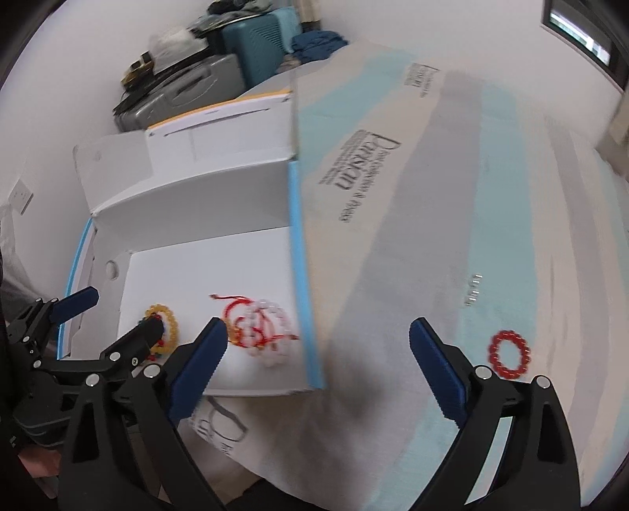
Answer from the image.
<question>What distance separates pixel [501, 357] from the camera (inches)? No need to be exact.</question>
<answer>Close to 9 in.</answer>
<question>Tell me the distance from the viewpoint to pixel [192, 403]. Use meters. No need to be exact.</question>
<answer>Looks like 0.07 m.</answer>
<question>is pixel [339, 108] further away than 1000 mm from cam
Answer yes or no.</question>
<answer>no</answer>
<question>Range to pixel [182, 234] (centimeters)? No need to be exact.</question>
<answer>About 33 cm.</answer>
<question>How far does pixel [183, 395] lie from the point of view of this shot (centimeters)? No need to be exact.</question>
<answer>It's 6 cm away.</answer>
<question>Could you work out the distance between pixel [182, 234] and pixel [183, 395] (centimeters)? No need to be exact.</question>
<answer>33 cm</answer>
